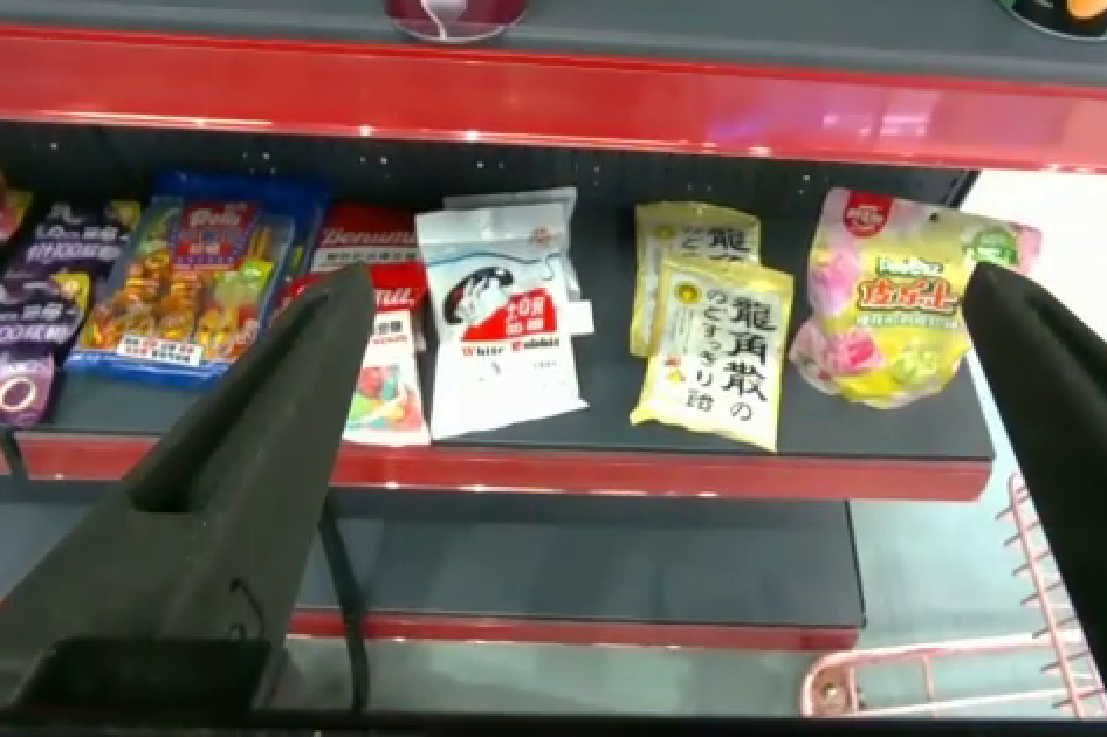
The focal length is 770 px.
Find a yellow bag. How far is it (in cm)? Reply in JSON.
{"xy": [714, 366], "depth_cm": 70.9}
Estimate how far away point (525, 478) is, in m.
0.696
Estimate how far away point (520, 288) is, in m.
0.720
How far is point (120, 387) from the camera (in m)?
0.693
